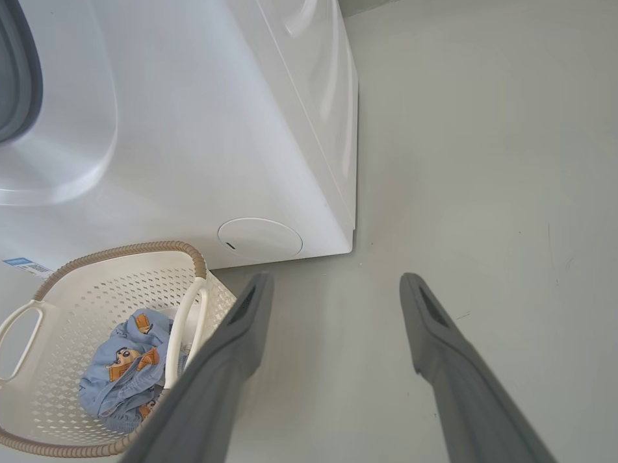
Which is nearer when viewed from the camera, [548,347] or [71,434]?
[548,347]

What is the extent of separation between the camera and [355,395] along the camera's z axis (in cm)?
35.0

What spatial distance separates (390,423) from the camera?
322 millimetres

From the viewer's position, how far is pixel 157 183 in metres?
0.33

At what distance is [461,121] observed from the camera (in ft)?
1.60

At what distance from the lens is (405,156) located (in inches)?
19.49

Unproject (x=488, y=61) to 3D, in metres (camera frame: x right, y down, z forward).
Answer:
(0.315, -0.300, 0.534)

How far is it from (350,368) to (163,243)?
0.27 metres

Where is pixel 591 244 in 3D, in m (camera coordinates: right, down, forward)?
(0.313, 0.015, 0.331)

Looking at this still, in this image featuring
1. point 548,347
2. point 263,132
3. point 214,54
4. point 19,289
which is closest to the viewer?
point 214,54

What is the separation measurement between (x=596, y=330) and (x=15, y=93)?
0.57 meters

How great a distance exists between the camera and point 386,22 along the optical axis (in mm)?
717

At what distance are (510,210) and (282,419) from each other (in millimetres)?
375

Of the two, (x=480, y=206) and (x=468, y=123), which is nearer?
(x=480, y=206)

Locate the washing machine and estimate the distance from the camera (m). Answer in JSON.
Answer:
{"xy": [203, 127], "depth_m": 0.263}

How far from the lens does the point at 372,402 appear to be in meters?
0.34

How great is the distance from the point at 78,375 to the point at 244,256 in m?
0.28

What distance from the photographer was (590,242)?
13.10 inches
